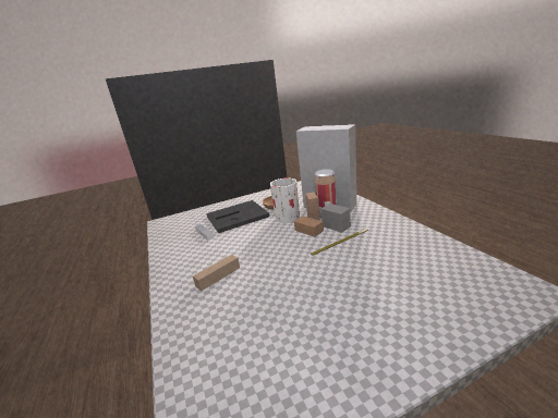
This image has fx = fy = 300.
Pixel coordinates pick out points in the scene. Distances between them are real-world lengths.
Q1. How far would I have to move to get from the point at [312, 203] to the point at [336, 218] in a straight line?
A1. roughly 8.2 centimetres

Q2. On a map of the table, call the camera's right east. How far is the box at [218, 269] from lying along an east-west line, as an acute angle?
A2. roughly 44 degrees

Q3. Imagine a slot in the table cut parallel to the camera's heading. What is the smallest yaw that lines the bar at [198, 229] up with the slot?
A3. roughly 33 degrees

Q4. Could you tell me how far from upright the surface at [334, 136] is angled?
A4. roughly 0 degrees

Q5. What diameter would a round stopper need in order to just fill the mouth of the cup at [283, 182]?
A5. roughly 7.0 centimetres

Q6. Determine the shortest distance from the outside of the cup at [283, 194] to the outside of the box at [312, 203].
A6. roughly 2.3 centimetres

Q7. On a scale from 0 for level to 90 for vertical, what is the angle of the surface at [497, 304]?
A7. roughly 0 degrees

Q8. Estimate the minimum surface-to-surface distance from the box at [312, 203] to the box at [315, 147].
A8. roughly 4.7 centimetres

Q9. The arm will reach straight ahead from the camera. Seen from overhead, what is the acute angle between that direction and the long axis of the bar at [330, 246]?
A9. roughly 63 degrees

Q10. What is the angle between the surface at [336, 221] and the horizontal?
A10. roughly 90 degrees

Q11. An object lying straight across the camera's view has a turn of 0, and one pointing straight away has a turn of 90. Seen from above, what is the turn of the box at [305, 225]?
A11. roughly 44 degrees

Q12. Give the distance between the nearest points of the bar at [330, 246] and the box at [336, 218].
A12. roughly 2.7 centimetres

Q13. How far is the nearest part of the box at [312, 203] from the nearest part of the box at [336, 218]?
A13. roughly 1.9 centimetres

